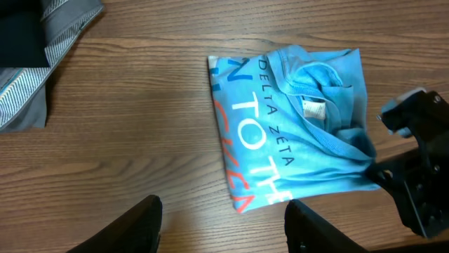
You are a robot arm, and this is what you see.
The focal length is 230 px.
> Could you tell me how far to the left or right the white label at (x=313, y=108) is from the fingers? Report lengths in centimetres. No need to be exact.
12 to the right
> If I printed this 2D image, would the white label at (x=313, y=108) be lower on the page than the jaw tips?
Nope.
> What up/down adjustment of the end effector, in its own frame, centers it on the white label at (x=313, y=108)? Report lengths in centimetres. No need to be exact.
4 down
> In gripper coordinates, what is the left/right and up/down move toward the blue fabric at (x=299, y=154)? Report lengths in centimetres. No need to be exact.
9 to the right, 9 down
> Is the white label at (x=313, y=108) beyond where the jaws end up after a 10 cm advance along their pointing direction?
Yep.
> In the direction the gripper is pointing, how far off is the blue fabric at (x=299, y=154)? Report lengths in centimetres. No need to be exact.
17
